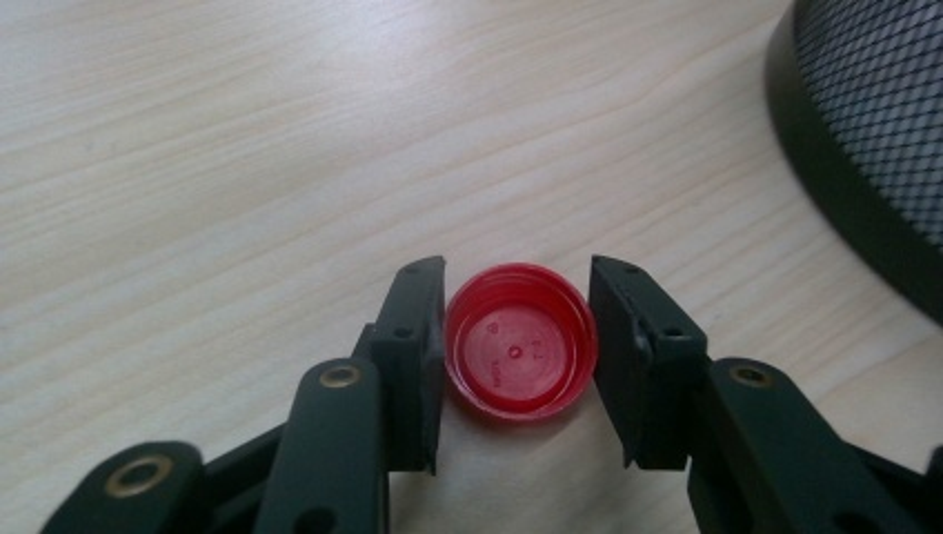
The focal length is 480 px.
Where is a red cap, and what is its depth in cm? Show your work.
Pixel: (521, 348)
Endpoints: (521, 263), (521, 419)
Size in pixels = 419 - 263 = 156 px
Actual size ≈ 3.1 cm
Depth = focal length × actual size / size in pixels = 480 × 3.1 / 156 = 9.5 cm
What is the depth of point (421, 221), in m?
0.13
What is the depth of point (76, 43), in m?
0.15
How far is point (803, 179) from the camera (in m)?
0.14
